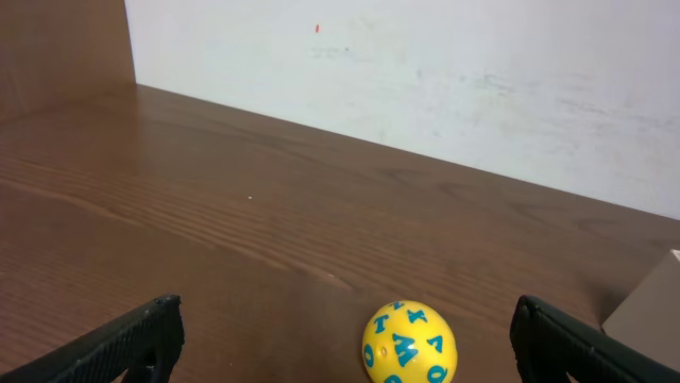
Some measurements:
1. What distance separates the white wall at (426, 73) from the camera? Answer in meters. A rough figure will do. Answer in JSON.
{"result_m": 0.54}
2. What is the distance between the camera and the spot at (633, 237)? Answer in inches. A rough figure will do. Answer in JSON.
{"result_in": 19}
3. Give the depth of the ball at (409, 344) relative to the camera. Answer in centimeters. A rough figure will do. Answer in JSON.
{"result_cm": 21}
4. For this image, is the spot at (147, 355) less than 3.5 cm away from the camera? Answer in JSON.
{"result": false}
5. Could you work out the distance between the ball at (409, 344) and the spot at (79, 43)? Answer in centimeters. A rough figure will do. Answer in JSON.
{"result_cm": 66}
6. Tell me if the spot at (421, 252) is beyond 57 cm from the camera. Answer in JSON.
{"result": false}
